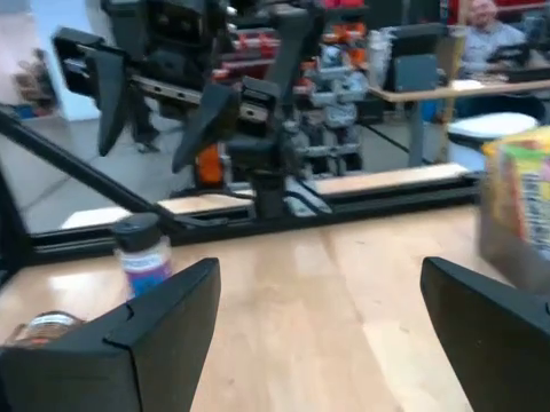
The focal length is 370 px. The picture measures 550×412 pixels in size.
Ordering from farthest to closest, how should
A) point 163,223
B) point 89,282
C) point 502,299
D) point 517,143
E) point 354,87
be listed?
1. point 354,87
2. point 163,223
3. point 89,282
4. point 517,143
5. point 502,299

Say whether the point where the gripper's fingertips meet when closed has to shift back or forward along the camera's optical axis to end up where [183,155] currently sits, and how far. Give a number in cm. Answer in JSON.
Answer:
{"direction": "forward", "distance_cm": 16.9}

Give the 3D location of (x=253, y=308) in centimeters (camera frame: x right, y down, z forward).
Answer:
(-2.2, 10.9, 39.4)

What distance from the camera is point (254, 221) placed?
542 millimetres

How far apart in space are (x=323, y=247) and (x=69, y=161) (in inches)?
13.67

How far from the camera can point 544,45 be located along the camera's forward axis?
2302mm

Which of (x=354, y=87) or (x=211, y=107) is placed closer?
(x=211, y=107)

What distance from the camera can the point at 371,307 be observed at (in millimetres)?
375

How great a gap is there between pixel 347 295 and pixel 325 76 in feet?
5.917

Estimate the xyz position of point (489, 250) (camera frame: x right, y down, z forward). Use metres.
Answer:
(0.247, 0.051, 0.417)

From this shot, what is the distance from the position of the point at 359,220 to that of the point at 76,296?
0.390m

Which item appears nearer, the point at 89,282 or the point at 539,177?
the point at 539,177

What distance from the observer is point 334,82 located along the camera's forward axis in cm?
202.0

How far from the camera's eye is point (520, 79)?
2.020 metres

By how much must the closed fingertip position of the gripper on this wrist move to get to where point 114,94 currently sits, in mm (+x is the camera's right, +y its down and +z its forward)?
(-134, -103, 171)

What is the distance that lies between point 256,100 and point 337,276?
22.5 centimetres

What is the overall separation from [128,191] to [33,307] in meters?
0.177

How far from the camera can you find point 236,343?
349 millimetres

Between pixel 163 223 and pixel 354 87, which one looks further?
pixel 354 87

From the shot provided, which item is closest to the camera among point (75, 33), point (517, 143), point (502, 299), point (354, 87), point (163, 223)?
point (502, 299)

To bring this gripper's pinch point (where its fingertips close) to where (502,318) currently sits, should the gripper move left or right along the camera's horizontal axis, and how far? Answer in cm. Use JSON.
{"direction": "right", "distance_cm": 3.1}

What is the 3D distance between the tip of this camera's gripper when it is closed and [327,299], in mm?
300

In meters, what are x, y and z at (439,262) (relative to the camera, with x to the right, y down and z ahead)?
(0.044, 0.015, 0.098)

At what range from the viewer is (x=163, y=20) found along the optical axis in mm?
287

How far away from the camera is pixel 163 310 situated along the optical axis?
2.79 inches

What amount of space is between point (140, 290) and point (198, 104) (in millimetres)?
186

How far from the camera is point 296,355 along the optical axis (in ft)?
1.081
